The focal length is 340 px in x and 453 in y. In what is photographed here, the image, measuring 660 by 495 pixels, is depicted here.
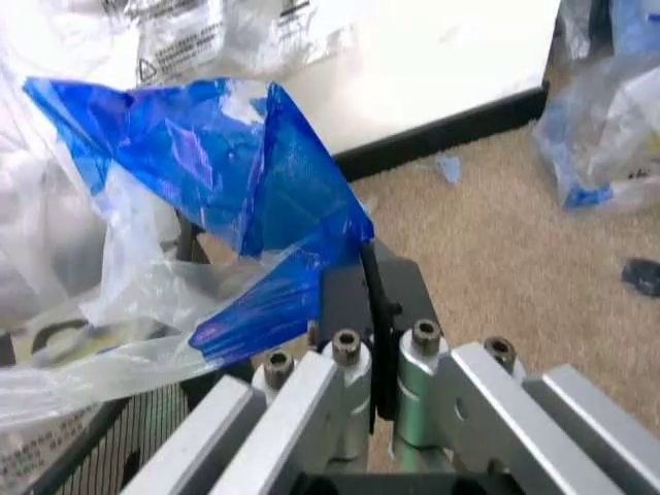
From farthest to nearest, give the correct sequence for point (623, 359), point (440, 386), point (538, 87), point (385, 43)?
point (538, 87), point (385, 43), point (623, 359), point (440, 386)

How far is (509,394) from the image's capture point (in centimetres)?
6.8

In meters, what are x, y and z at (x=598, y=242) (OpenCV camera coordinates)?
(0.376, -0.008, 0.456)

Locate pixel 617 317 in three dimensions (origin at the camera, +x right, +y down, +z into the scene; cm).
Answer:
(35.4, 6.0, 40.3)

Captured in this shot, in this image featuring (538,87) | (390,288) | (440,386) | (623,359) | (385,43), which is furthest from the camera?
(538,87)

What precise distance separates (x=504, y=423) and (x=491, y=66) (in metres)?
0.581

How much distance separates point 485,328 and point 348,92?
1.057ft

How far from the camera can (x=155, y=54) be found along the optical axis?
1.222 ft

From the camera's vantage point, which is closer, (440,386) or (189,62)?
(440,386)

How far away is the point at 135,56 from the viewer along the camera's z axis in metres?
0.369

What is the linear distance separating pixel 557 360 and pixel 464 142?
0.318 metres

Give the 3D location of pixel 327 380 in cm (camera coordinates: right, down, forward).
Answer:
(0.0, 2.1, 7.4)

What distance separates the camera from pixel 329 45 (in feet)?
1.412

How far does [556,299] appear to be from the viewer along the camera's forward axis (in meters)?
0.429

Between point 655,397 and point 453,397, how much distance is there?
0.432 metres

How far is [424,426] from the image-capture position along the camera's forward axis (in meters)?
0.090

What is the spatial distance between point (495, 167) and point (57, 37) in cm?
61.2

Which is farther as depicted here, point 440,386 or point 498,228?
point 498,228

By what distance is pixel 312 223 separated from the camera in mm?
128

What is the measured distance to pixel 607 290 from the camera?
421mm

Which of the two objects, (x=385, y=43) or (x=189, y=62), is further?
(x=385, y=43)

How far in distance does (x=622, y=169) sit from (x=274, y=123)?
1.778ft

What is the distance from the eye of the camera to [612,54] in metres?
0.639
